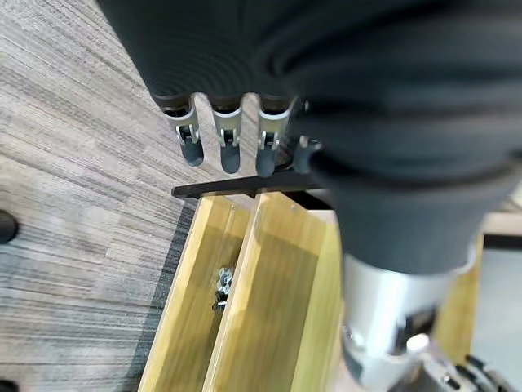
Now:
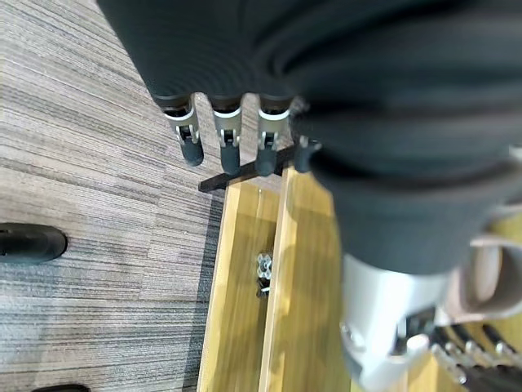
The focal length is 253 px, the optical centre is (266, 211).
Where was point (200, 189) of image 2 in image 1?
[173, 194]
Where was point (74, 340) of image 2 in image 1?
[9, 333]
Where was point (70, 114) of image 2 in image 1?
[46, 95]
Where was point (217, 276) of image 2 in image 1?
[176, 282]
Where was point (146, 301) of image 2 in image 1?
[96, 301]
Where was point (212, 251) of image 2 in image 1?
[175, 257]
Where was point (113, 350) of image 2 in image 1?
[51, 349]
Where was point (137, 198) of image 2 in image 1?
[104, 193]
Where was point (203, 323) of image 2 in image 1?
[153, 329]
